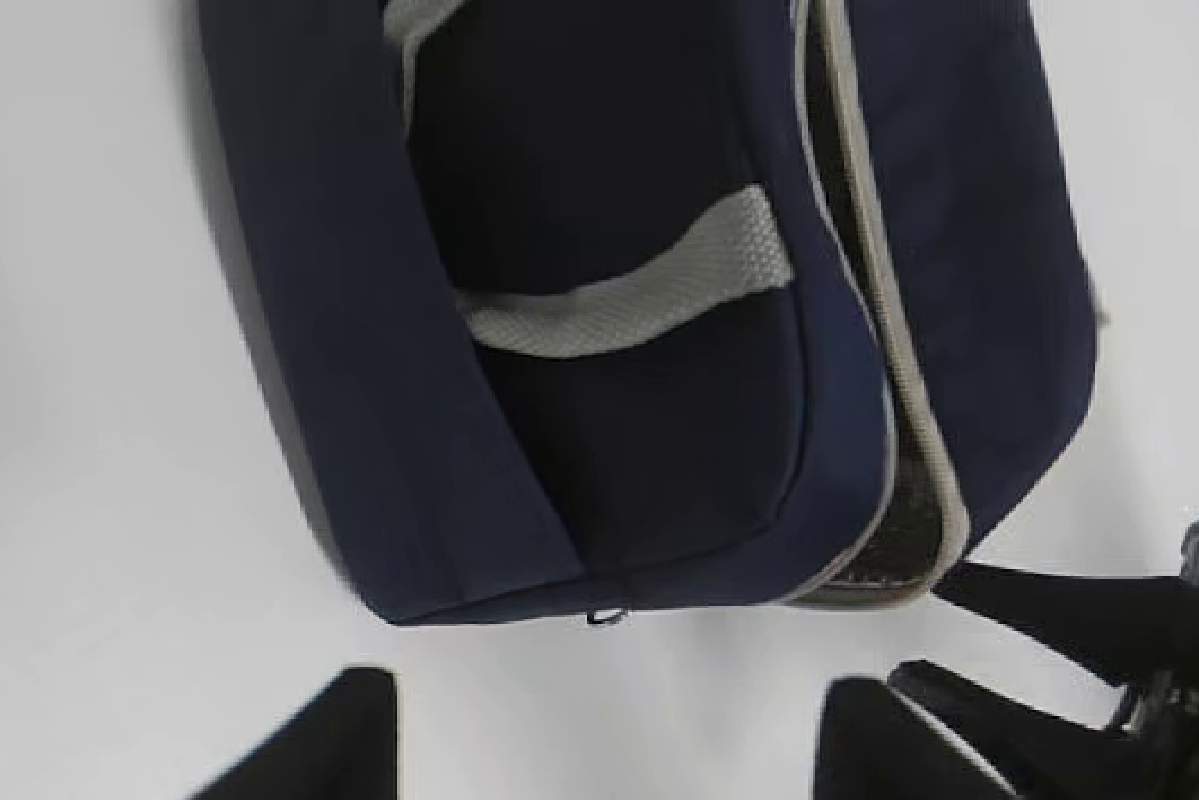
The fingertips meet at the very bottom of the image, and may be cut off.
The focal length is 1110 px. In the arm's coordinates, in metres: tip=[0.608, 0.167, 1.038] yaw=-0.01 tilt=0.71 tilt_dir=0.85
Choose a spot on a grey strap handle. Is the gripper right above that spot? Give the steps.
Grey strap handle: pixel (624, 290)
Spot straight below the gripper: (194, 708)
Gap right in the image ≈ 0.061 m
Gap up in the image ≈ 0.101 m
Image right, in the arm's axes = (cos(yaw), sin(yaw)) = (cos(-0.01), sin(-0.01)) = (1.000, -0.010)
Image up, in the arm's axes = (-sin(yaw), cos(yaw)) = (0.010, 1.000)
Move = gap right * image right + gap up * image up = 0.061 * (1.000, -0.010) + 0.101 * (0.010, 1.000) = (0.062, 0.100) m
Goal = tip + move = (0.608, 0.167) + (0.062, 0.100) = (0.670, 0.267) m
Length of the move = sqrt(0.062^2 + 0.100^2) = 0.118 m
Lined up (within 0.02 m)? 0.118 >= 0.02, so no
